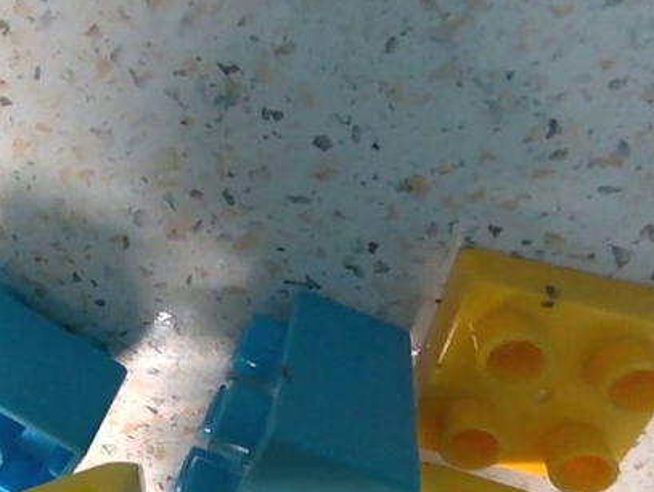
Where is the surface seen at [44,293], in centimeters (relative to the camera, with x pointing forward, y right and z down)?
(10.1, -4.8, 0.8)

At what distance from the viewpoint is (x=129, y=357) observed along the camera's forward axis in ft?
0.349

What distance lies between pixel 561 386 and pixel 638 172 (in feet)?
0.100

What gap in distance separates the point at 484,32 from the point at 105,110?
5.1cm

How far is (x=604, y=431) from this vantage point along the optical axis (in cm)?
9.4

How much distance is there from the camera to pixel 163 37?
0.081 metres

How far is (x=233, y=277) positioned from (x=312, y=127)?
0.089ft

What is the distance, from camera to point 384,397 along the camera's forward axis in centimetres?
8.1

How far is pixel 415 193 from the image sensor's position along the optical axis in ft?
0.292

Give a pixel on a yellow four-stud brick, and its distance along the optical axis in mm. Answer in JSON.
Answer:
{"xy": [561, 380], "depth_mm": 90}

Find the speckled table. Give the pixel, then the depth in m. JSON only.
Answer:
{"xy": [225, 60], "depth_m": 0.082}

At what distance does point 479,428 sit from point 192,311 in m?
0.047

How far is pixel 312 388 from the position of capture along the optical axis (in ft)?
0.254

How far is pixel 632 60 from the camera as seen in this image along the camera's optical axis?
0.079 meters

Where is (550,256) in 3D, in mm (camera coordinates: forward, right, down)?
(92, 31, 2)

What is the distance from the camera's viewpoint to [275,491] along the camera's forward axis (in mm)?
71
